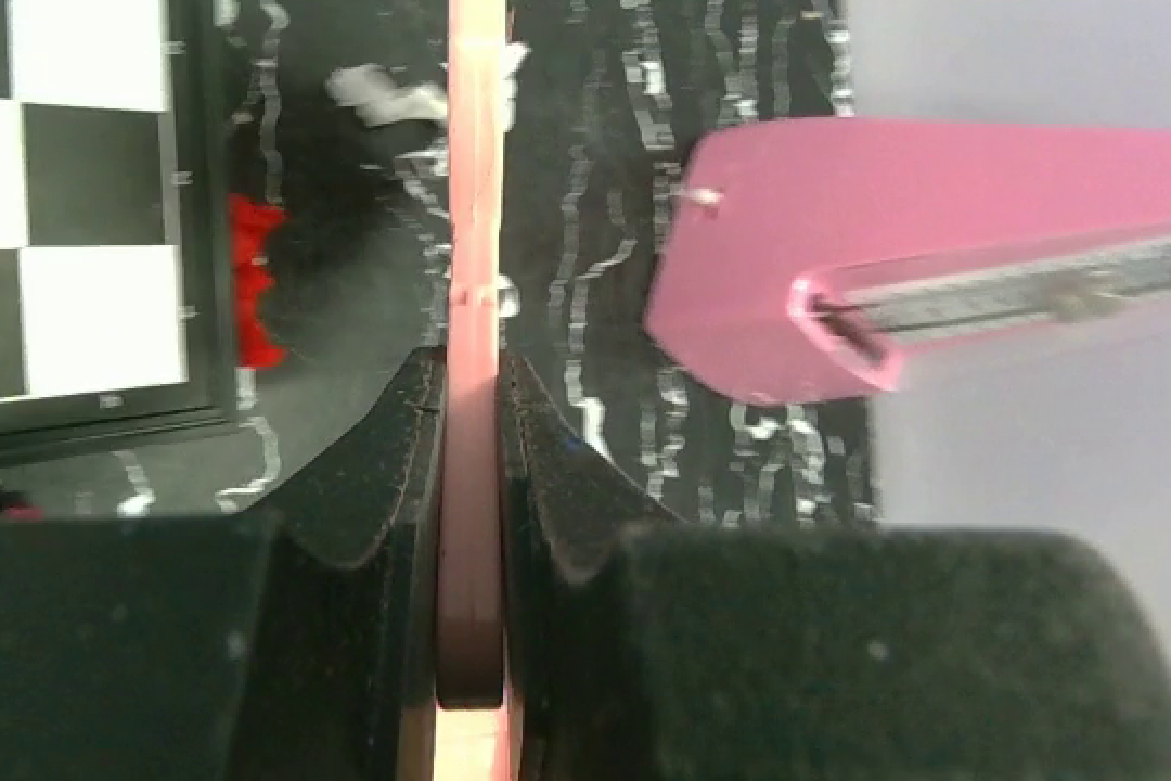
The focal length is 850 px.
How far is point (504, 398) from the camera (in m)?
0.121
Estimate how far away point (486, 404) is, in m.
0.123
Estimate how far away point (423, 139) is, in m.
0.298
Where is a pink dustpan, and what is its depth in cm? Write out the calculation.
Position in the image: (842, 250)
Edges: (919, 122), (919, 356)
Size in pixels = 356 - 122 = 234 px
True size ≈ 9.0 cm
Depth = focal length · true size / size in pixels = 850 · 9.0 / 234 = 32.7 cm
